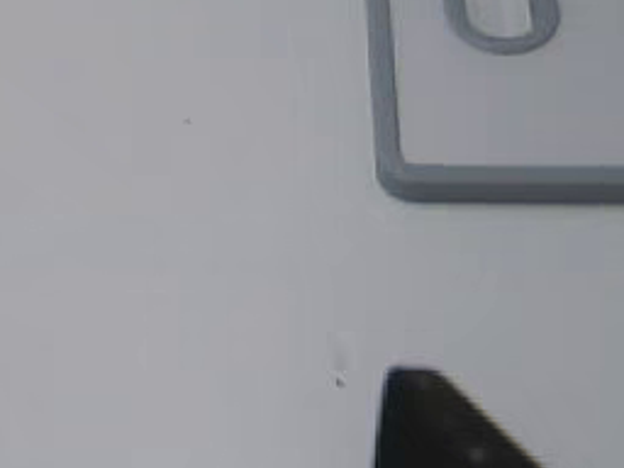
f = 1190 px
Question: Estimate the camera's range to the surface at (588, 142). Roughly is fine. Tell me briefly.
Answer: The camera is 42 cm from the surface at (588, 142).

Question: What's the as-the-crow-flies distance from the surface at (174, 28) to the surface at (517, 45)? Roughly is fine. Tell me briefly.
Answer: About 13 cm apart.

Question: How distant is the surface at (310, 130) from the surface at (349, 157)? Roughly is fine. Tell me briefly.
Answer: Close to 2 cm.

Question: Need depth of the surface at (349, 157) from the camera. Roughly is fine. Tell me briefly.
Answer: Approximately 42 cm.

Question: What is the distance between the camera and the surface at (174, 28)? Roughly is fine. Tell me briefly.
Answer: Around 45 cm.

Question: Compute the norm of the vector from the surface at (262, 54) to the surface at (174, 257). Roughly is fine. Tell me briefly.
Answer: That's roughly 9 cm.

